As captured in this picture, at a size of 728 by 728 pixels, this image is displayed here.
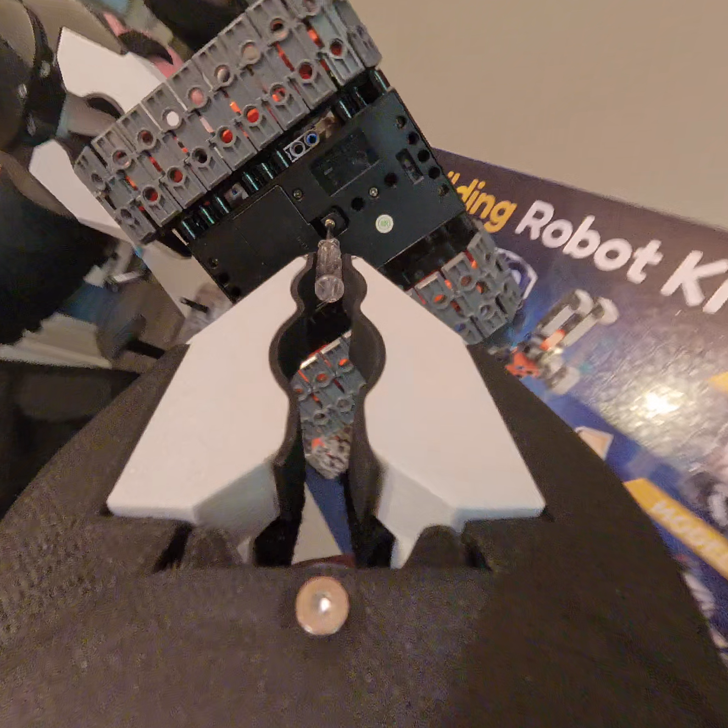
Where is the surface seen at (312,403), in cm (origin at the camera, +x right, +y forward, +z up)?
(-2.4, 19.7, -1.5)

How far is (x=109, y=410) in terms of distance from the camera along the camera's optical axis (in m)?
0.076

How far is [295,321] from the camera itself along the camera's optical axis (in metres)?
0.101

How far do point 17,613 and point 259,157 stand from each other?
14.9 centimetres

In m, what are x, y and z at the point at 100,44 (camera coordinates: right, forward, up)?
(-0.118, 0.168, 0.142)

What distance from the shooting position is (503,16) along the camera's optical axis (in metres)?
0.340

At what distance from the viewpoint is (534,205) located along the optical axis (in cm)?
22.0

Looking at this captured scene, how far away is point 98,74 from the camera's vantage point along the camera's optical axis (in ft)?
0.565

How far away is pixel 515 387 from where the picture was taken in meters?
0.089

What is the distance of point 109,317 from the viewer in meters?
4.450

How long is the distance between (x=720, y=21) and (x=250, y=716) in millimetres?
352

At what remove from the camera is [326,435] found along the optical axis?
209 mm

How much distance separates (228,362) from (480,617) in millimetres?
59

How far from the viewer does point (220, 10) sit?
7.653 ft

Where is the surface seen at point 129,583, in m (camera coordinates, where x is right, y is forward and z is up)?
(-0.028, 0.053, -0.025)
